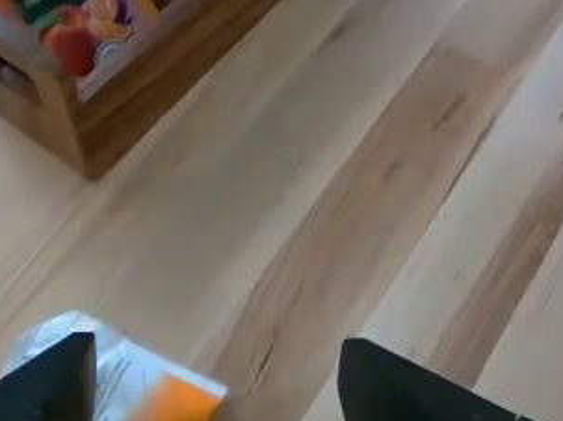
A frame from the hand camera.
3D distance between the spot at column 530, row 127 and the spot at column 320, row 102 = 9.6cm
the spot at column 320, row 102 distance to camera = 29.5cm
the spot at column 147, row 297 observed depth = 23.4cm
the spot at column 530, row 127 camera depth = 30.3cm
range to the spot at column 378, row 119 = 29.4cm
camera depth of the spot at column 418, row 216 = 27.1cm
